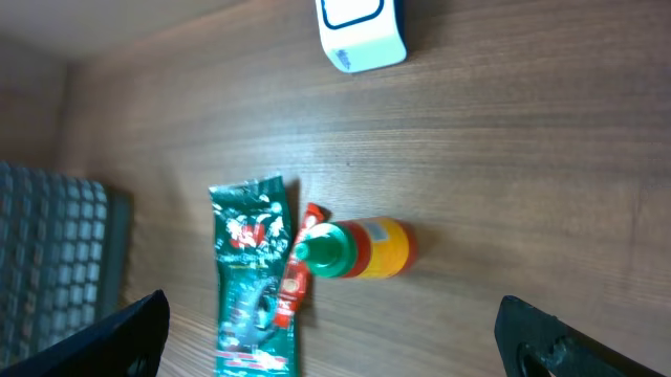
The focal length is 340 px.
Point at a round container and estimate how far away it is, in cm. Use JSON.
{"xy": [364, 247], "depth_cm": 27.4}
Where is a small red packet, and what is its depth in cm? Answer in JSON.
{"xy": [297, 272], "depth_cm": 41.8}
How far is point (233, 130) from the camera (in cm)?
53.0
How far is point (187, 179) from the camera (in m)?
0.569
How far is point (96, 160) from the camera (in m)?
0.727
